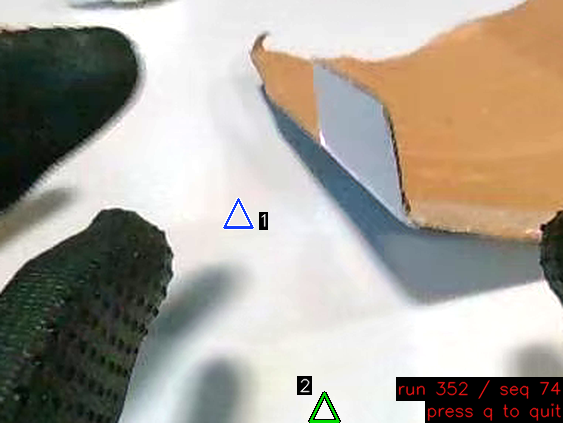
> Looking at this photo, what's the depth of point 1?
Around 7.6 inches.
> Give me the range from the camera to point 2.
Roughly 5.5 inches.
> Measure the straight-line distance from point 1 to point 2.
Estimated: 2.9 inches.
